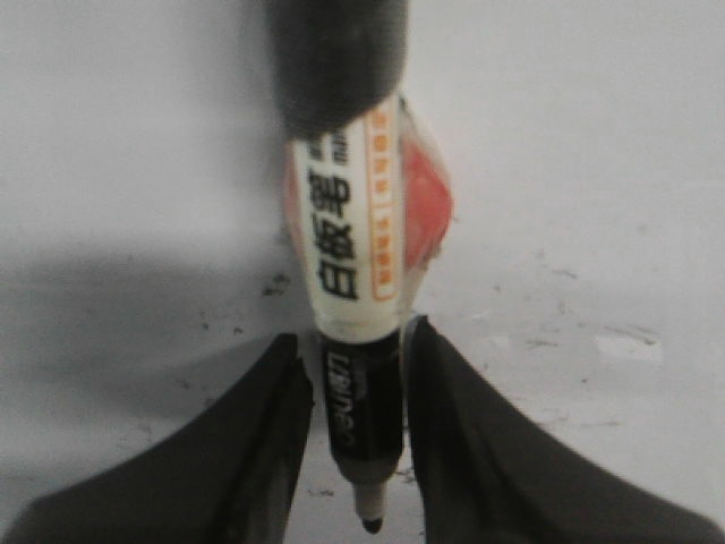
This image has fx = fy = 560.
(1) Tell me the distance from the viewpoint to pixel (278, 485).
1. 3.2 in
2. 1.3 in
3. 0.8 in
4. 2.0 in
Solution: 1. 3.2 in
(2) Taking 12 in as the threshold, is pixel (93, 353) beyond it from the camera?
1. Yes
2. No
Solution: 2. No
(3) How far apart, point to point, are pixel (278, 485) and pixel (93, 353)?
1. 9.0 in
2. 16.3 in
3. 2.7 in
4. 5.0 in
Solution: 3. 2.7 in
